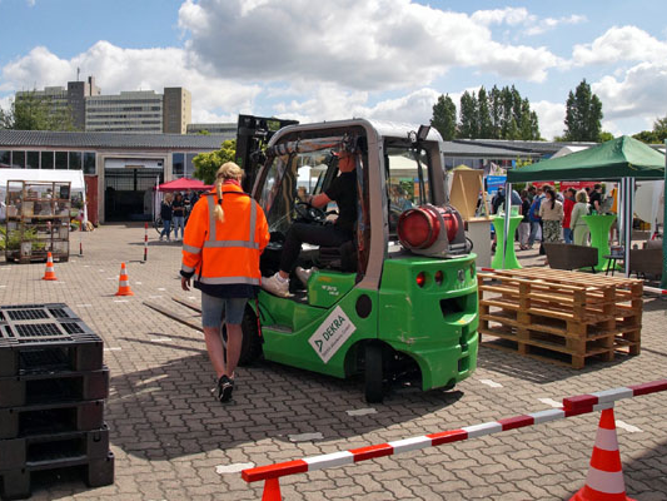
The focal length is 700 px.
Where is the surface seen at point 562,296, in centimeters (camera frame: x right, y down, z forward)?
(250, 50, 761)

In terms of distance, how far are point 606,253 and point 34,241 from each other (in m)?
13.9

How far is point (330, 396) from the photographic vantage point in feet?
20.2

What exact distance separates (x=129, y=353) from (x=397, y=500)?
4.50 meters

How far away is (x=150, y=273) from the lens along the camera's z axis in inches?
630

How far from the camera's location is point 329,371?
626 centimetres

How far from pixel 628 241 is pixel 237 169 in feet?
31.3

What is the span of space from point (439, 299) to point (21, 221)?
15430 mm

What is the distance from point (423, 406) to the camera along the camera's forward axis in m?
5.92

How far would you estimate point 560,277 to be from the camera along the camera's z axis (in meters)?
8.25

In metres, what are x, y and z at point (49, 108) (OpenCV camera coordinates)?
(-31.45, -15.73, 78.35)

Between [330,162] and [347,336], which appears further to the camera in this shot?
[330,162]

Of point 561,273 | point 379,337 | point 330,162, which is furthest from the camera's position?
point 561,273

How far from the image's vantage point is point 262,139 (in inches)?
303

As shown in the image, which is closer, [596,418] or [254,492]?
[254,492]

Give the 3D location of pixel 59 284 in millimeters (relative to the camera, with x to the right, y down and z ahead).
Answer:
(-5396, 678, 13932)

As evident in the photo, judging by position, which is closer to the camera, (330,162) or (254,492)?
(254,492)

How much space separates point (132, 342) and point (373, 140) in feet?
13.5

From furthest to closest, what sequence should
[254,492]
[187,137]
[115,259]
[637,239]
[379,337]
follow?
1. [187,137]
2. [637,239]
3. [115,259]
4. [379,337]
5. [254,492]

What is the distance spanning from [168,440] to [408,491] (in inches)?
72.0

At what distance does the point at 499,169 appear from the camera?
98.6ft

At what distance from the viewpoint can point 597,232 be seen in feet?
48.7

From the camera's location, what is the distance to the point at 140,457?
4.69 meters
